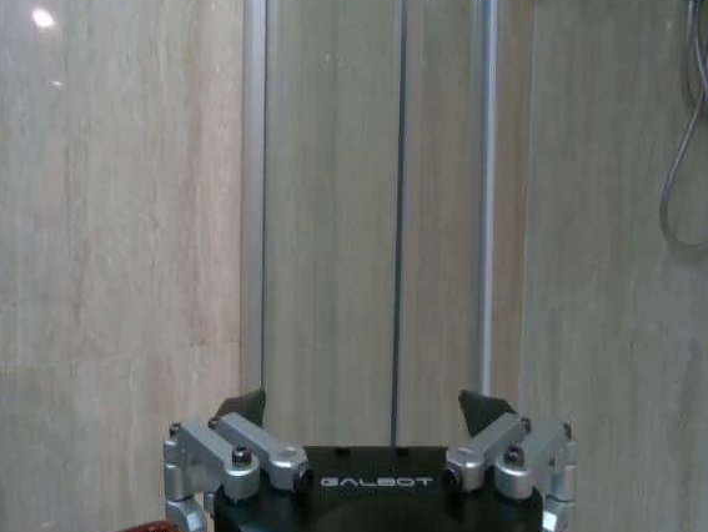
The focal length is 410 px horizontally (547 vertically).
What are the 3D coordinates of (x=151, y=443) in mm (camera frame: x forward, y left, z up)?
(649, 329, -216)

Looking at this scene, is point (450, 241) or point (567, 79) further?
point (567, 79)

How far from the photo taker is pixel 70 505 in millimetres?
592

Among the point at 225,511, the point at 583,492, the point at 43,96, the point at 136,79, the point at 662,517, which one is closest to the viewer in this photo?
the point at 225,511

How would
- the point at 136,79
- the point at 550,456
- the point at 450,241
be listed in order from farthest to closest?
the point at 136,79 → the point at 450,241 → the point at 550,456

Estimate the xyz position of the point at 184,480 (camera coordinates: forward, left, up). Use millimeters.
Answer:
(147, 62, -59)

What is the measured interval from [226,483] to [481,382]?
30.2cm

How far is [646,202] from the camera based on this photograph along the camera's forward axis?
3.113 feet

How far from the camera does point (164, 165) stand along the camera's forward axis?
0.64 meters

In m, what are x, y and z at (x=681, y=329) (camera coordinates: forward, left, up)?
(0.892, -0.699, -0.101)

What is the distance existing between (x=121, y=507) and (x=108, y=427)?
10.1 cm

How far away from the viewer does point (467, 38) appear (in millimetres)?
387

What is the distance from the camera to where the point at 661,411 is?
35.97 inches

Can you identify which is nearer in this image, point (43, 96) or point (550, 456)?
point (550, 456)

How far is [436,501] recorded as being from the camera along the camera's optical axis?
0.424 feet

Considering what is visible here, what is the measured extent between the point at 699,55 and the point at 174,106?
104.4cm

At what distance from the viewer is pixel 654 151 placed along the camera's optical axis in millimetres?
940

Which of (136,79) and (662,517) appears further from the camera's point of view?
(662,517)

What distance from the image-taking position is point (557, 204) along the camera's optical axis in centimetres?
110.6

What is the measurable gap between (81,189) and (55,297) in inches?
4.85

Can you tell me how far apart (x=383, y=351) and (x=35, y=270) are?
496 mm

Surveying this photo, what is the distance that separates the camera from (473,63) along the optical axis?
383 millimetres

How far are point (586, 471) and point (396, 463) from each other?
1.05m
